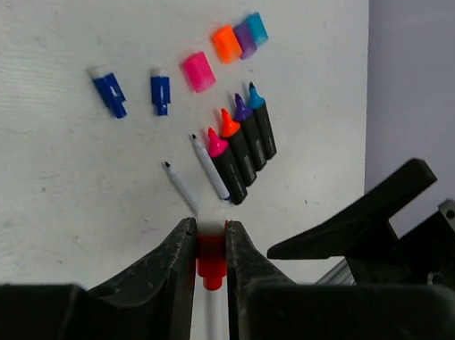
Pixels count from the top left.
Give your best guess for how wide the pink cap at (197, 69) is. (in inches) 0.9 inches.
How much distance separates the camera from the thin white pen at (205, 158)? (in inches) 14.0 inches.
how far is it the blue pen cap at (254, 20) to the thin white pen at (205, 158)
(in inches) 6.6 inches.
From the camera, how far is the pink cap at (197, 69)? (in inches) 12.9 inches.
